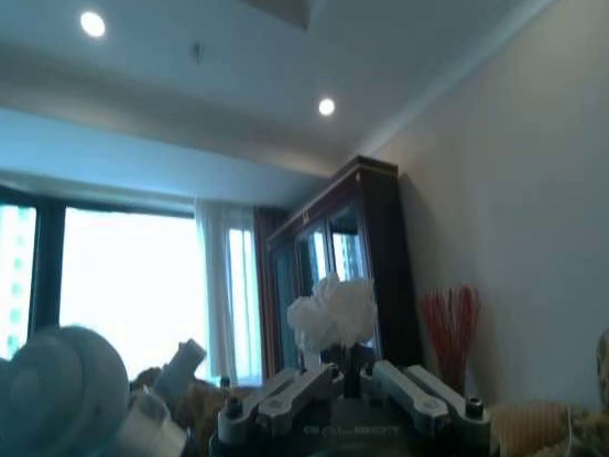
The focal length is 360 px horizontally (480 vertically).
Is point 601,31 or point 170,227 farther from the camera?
point 170,227

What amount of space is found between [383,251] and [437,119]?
83.5cm

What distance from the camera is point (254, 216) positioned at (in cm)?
442.1

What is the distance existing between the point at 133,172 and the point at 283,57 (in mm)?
1529

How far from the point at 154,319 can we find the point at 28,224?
1290 millimetres

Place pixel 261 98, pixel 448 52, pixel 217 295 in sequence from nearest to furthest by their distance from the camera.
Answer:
pixel 448 52 → pixel 261 98 → pixel 217 295

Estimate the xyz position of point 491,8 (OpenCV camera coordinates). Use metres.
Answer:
(1.179, -1.040, 2.209)

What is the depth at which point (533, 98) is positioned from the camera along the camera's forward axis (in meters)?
2.01

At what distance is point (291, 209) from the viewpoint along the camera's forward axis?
4334mm

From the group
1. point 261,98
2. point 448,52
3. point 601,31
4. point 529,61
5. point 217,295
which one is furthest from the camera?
point 217,295

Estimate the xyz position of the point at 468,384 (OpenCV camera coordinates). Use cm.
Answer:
(104.4, 74.4, 220.1)

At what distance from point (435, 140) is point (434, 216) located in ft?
1.41

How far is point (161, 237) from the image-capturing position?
4026 millimetres

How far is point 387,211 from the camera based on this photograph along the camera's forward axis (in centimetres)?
273.3

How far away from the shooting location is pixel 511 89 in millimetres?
2128

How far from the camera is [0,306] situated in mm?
3182

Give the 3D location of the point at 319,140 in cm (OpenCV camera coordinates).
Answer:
(15.2, -62.8, 342.4)

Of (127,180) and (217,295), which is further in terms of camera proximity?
(217,295)

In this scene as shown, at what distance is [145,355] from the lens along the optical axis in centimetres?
366.6

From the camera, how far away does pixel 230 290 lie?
4.11 metres

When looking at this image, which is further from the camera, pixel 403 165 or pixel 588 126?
pixel 403 165

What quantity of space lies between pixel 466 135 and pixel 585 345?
3.873 ft

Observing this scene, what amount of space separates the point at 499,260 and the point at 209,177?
8.007 ft
